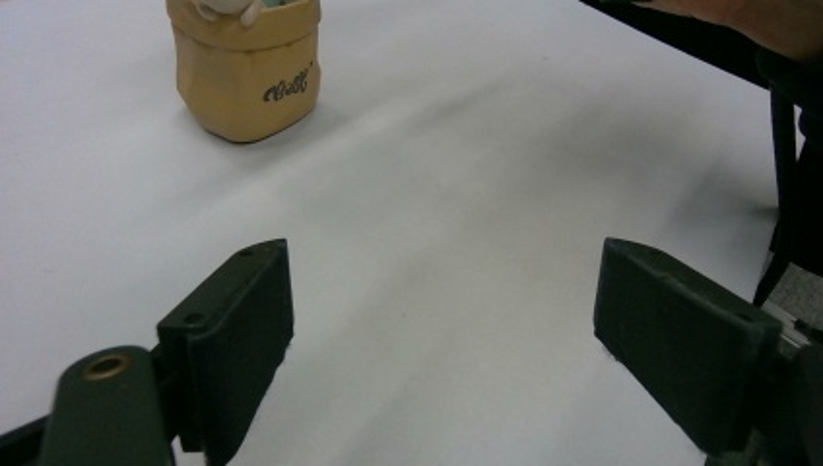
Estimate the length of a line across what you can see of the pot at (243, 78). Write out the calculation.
Real size ≈ 7.8 cm
Opposite edges: (177, 71), (319, 71)
Size in the image = 319 - 177 = 142 px
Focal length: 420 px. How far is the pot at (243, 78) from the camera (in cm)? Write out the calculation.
Distance = focal length · real size / size in the image = 420 · 7.8 / 142 = 23.1 cm
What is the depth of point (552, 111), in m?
0.337
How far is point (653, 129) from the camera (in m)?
0.351
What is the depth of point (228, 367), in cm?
6.7
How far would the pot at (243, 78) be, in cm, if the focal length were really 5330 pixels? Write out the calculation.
Distance = focal length · real size / size in the image = 5330 · 7.8 / 142 = 292.8 cm
